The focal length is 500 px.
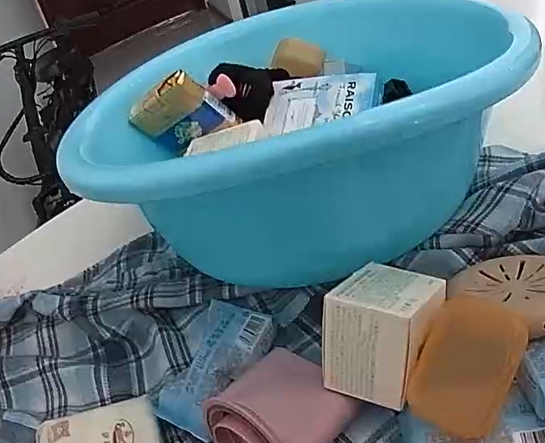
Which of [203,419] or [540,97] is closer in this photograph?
[203,419]

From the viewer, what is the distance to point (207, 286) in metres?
0.337

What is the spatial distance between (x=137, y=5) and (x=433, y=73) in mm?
3969

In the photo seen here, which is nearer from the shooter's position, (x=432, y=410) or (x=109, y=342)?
(x=432, y=410)

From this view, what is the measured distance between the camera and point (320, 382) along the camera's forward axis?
0.784 feet

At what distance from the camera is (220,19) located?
11.618 feet

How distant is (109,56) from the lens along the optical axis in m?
3.655

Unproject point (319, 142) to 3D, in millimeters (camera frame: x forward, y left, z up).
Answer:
(184, -17, 30)

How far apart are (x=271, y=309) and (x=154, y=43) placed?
3.675 m

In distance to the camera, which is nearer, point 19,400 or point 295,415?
point 295,415

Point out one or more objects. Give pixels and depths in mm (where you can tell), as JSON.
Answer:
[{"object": "rolled pink band", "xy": [279, 422]}, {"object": "tan disc", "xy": [521, 293], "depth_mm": 225}, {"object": "translucent orange case", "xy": [465, 377], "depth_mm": 189}, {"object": "cream cardboard box", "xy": [372, 333], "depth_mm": 210}]

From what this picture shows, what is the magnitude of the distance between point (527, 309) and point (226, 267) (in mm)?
165

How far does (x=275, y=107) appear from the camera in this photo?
0.389 metres

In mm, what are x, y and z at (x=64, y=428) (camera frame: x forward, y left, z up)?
(246, 123, -105)

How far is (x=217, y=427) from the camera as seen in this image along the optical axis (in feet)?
0.728

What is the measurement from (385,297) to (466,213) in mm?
110

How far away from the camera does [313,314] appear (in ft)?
0.980

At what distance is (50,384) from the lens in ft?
0.986
